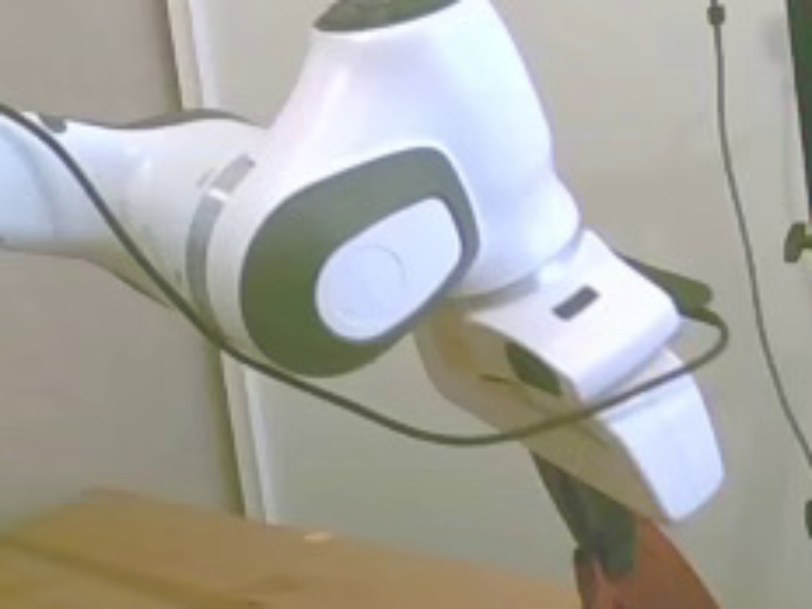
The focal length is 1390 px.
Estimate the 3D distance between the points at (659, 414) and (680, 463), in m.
0.026
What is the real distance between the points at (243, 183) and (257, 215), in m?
0.024
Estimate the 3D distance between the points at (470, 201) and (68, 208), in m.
0.178
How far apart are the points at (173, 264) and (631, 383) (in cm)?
20.5
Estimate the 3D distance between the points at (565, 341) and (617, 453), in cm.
6.5
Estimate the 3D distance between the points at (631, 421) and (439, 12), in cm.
19.1
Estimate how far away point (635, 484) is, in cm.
63.2
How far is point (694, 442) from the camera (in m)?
0.609
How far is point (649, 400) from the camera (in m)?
0.600
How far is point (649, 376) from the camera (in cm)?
60.4
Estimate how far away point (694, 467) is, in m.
0.612
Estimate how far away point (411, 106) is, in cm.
56.5
